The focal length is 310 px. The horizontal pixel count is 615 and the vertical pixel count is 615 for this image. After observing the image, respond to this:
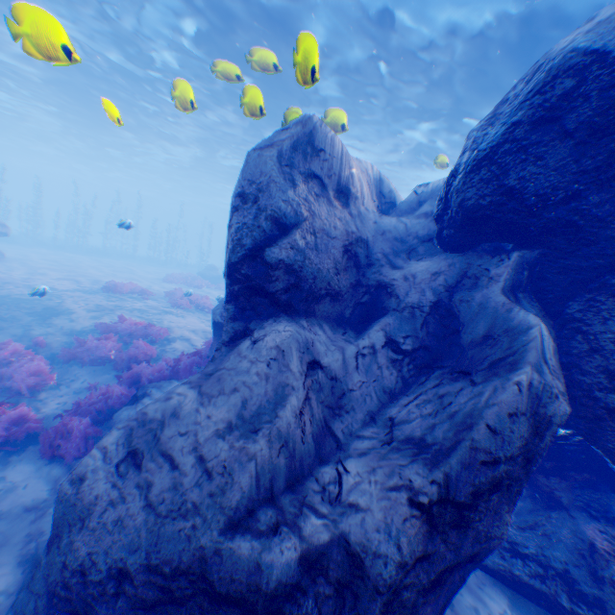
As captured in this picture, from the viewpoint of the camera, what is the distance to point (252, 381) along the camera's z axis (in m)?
4.55

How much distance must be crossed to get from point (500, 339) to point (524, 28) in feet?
39.4

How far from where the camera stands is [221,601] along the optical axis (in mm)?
3506

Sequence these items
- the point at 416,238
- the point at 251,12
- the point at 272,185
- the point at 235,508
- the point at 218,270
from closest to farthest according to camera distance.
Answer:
the point at 235,508 → the point at 272,185 → the point at 416,238 → the point at 251,12 → the point at 218,270

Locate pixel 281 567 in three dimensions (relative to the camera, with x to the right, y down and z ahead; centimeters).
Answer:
(-29, 283, 335)

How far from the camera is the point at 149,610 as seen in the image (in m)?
3.65

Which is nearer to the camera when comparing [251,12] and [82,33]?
[251,12]

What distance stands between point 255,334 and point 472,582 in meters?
5.41

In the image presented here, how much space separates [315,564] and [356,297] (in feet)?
13.9

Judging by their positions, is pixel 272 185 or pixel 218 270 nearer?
pixel 272 185

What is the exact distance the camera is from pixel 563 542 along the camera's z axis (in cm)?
512

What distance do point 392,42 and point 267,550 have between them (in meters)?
15.9

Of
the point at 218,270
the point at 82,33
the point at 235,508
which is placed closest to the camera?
the point at 235,508

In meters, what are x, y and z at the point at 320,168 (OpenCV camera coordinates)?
(0.25, -2.67, 5.91)

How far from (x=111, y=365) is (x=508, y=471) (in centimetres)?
1093

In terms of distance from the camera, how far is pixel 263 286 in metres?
5.34

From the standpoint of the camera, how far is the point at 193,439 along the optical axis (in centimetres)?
426

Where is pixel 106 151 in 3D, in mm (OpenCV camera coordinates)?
(-25369, -19678, 38750)

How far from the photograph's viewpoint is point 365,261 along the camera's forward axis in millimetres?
6320

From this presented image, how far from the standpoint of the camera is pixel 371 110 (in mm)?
16938

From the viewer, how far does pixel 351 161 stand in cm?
654

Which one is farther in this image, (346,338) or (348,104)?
(348,104)

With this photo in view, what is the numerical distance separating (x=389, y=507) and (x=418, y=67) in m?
16.0
